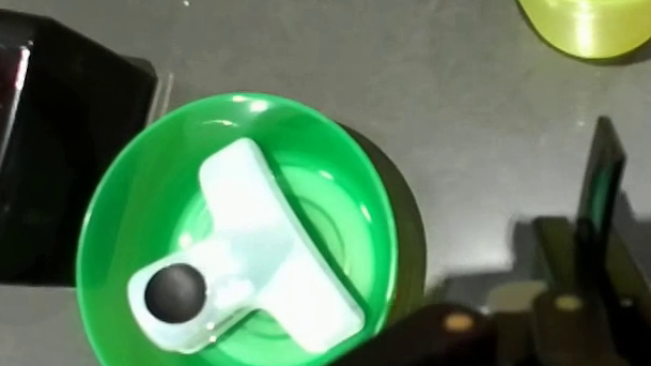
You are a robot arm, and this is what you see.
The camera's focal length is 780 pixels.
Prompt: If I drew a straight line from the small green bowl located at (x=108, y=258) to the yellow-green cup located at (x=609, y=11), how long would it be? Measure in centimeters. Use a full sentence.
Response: In the real scene, the small green bowl located at (x=108, y=258) and the yellow-green cup located at (x=609, y=11) are separated by 20.6 centimeters, point to point.

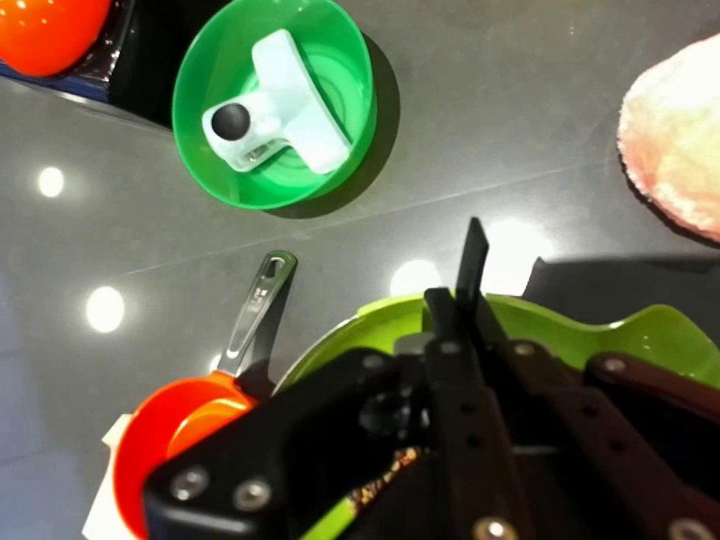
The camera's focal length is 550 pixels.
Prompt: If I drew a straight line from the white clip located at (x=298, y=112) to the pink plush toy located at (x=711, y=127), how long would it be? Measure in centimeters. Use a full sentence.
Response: In the real scene, the white clip located at (x=298, y=112) and the pink plush toy located at (x=711, y=127) are separated by 20.0 centimeters, point to point.

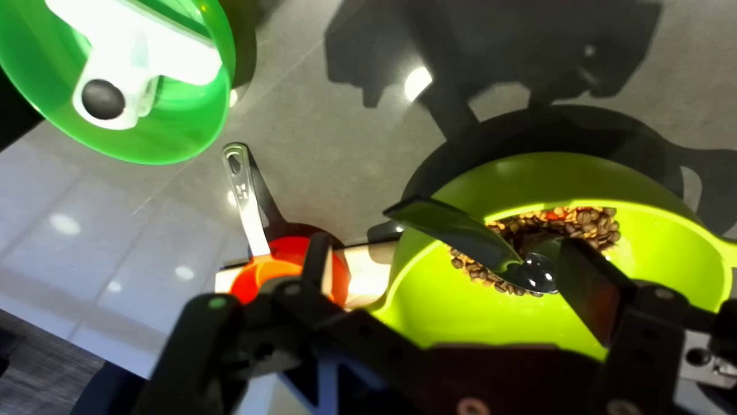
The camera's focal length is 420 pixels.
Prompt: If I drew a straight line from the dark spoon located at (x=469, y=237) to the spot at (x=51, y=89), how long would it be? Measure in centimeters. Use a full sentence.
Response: In the real scene, the dark spoon located at (x=469, y=237) and the spot at (x=51, y=89) are separated by 24.5 centimeters, point to point.

